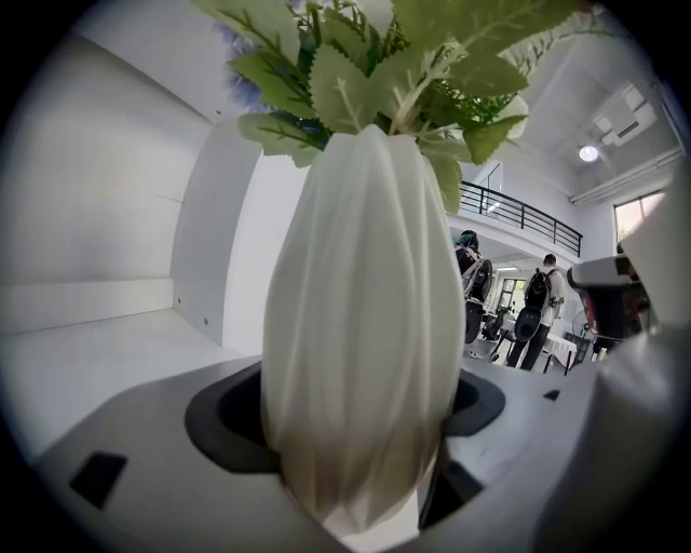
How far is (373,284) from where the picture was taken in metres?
0.07

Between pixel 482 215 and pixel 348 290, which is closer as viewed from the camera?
pixel 348 290

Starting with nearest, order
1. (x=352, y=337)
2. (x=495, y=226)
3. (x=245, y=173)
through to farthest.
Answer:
(x=352, y=337) < (x=245, y=173) < (x=495, y=226)

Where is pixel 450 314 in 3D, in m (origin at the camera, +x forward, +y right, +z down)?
(0.068, 0.048, 0.019)

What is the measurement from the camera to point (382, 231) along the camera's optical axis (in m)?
0.07

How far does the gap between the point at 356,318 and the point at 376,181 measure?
0.200 ft

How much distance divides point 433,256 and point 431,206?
26 millimetres

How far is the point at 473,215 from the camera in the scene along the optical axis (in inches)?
138.63

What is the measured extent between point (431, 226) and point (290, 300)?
0.08 meters

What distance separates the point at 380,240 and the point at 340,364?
2.14 inches

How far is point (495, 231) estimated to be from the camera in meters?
3.44

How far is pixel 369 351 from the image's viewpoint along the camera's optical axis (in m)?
0.06

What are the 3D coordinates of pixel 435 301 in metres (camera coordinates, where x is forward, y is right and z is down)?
(0.069, 0.040, 0.013)

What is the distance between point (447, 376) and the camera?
0.06 m

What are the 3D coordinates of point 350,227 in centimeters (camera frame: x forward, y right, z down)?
(6.8, 0.1, -2.0)

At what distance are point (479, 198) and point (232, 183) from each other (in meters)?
5.34

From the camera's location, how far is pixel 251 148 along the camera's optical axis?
8.91 inches

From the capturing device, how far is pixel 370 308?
64mm

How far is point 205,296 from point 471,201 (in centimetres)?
520.0

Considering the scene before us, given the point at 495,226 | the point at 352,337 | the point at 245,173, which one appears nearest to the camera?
the point at 352,337

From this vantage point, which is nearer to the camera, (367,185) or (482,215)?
(367,185)

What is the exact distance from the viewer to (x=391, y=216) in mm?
66

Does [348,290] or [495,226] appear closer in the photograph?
[348,290]
